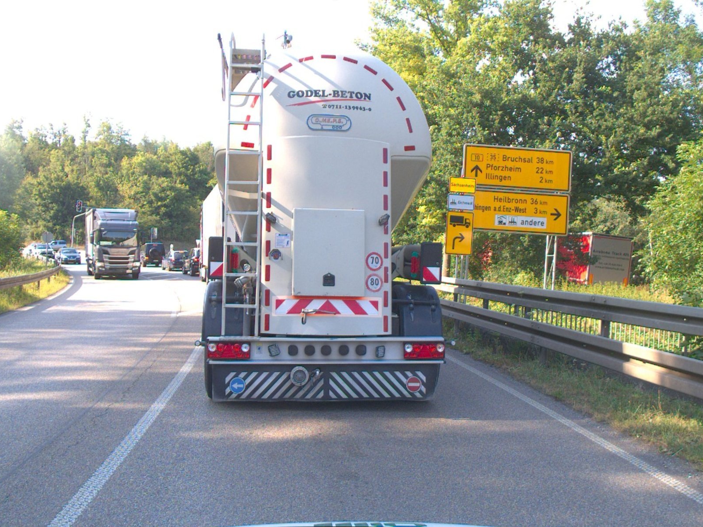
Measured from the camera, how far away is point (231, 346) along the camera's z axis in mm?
7019

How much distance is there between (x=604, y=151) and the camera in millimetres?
23925

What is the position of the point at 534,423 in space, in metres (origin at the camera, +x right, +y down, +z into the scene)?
(1.77, 1.48, 6.94)

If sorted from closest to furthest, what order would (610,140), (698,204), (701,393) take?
(701,393)
(698,204)
(610,140)

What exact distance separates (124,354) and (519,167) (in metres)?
11.0

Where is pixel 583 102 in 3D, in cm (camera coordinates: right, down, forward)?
(804, -532, 2485)

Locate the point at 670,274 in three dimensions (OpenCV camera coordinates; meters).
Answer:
(7.20, 0.23, 16.20)

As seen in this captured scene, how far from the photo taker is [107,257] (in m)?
39.1

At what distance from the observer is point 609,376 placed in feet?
29.7

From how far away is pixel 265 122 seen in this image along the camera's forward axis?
741 centimetres

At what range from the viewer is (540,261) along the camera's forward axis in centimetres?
2345

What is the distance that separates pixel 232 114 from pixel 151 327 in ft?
28.0

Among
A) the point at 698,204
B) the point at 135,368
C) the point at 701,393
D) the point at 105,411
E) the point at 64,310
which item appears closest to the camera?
the point at 701,393

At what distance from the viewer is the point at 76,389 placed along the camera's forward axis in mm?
8007

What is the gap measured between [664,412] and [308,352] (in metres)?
3.54

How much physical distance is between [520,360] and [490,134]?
1661cm

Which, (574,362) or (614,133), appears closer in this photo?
(574,362)

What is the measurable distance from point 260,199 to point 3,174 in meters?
45.4

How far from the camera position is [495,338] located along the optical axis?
12140mm

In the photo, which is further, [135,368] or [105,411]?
[135,368]

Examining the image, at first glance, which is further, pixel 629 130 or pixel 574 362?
pixel 629 130

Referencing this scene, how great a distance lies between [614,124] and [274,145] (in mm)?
19506

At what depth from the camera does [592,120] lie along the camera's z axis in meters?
24.8
